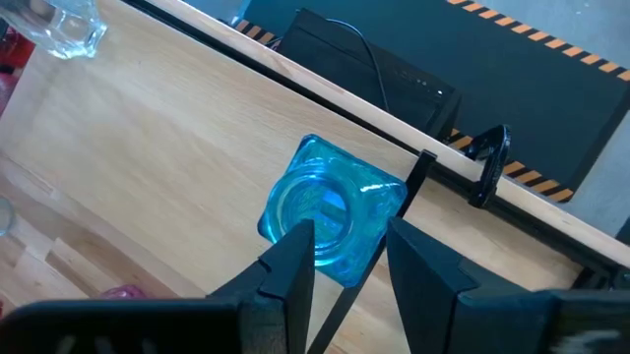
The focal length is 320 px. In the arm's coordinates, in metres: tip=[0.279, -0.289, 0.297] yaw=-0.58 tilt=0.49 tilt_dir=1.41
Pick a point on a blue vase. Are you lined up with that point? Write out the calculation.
Blue vase: pixel (333, 183)
Going straight down, the gripper lands at: (375, 216)
Offset right in the picture: about -0.017 m
Offset up in the picture: about 0.020 m
Picture right, in the arm's axes = (cos(yaw), sin(yaw)) = (cos(-0.58), sin(-0.58)) = (0.836, -0.548)
Picture up, in the arm's axes = (-sin(yaw), cos(yaw)) = (0.548, 0.836)
Move = offset right * picture right + offset up * picture up = -0.017 * (0.836, -0.548) + 0.020 * (0.548, 0.836) = (-0.003, 0.026) m
New position = tip + move = (0.279, -0.289) + (-0.003, 0.026) = (0.276, -0.263) m
Length of the move = sqrt((-0.003)^2 + 0.026^2) = 0.026 m
Lined up (within 0.02 m)? 0.026 >= 0.02, so no
